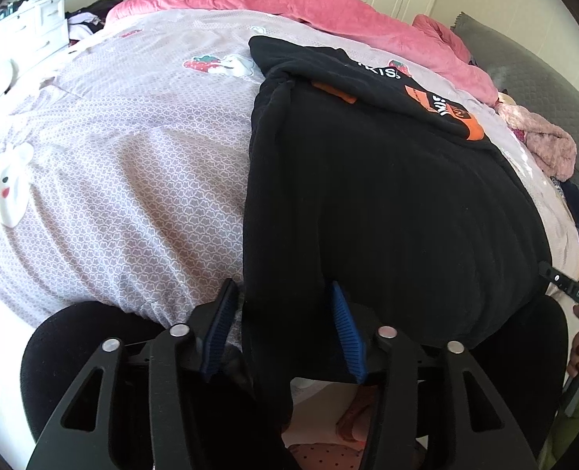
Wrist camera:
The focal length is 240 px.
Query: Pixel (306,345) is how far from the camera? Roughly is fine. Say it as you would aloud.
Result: ten centimetres
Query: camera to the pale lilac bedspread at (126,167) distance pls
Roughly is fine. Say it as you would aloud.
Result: eleven centimetres
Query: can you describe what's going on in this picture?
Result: a black piece of clothing is spread out on a bed with a pale printed sheet, and its top end is folded over. black gripper fingers reach in from the bottom edge, and there's pink fabric along the far side of the bed.
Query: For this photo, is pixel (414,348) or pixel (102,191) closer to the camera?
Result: pixel (414,348)
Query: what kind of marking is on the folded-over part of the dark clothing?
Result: white lettering and orange patches
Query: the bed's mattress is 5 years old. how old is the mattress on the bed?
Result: the mattress is 5 years old.
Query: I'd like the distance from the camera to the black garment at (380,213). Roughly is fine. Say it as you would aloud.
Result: thirteen centimetres
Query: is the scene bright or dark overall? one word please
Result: bright
